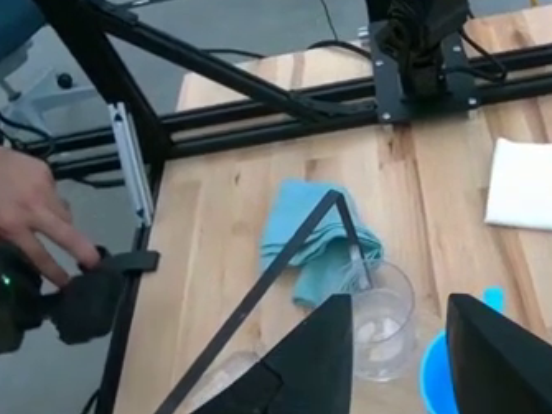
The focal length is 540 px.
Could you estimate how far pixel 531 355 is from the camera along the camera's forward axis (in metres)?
0.07

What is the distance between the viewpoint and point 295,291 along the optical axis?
21.93 inches

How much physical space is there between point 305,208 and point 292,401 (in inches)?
21.87

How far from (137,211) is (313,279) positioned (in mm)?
267

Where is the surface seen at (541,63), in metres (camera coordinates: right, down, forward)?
(0.345, -0.188, 0.660)

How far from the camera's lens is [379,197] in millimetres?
613

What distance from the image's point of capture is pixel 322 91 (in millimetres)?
729

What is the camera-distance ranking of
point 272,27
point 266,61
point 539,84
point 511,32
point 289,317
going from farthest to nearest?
point 272,27 → point 266,61 → point 511,32 → point 539,84 → point 289,317

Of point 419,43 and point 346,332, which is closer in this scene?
point 346,332

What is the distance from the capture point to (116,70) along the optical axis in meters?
0.64

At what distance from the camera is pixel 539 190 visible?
0.54 meters

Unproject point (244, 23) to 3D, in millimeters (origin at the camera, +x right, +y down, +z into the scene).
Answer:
(-132, -829, 2507)

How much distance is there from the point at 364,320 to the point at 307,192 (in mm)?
205

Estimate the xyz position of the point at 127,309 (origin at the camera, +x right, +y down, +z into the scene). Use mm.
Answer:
(-162, 115, 627)

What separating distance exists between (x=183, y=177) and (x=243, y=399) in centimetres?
68.0

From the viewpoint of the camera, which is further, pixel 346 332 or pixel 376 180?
pixel 376 180

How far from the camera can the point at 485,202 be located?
1.850 ft

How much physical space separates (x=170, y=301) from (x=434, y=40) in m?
0.41

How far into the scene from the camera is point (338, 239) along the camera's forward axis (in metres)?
0.54

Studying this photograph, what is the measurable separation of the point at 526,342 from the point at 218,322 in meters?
0.52

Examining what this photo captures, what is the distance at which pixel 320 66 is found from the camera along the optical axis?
790mm

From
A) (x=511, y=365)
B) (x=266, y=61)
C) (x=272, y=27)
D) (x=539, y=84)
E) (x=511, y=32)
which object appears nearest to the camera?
(x=511, y=365)

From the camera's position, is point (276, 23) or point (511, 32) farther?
point (276, 23)
